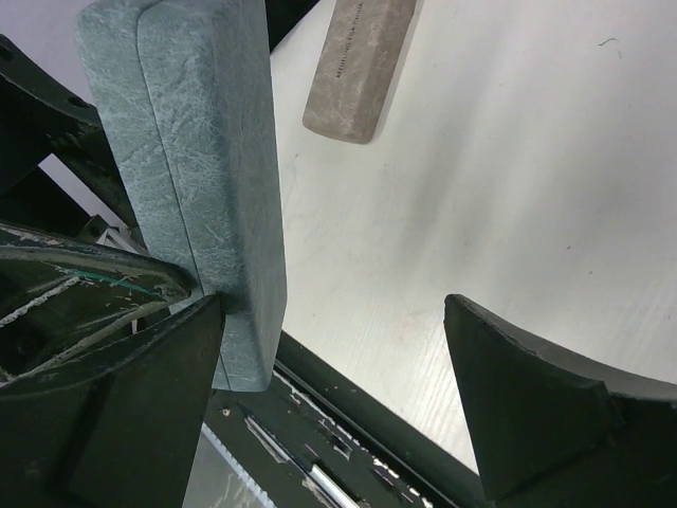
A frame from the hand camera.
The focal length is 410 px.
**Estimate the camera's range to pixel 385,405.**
0.346m

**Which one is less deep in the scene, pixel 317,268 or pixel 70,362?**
pixel 70,362

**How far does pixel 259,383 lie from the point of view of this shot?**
0.183m

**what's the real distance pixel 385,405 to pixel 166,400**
0.275m

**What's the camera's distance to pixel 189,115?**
0.106m

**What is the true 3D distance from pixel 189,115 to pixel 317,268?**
0.305m

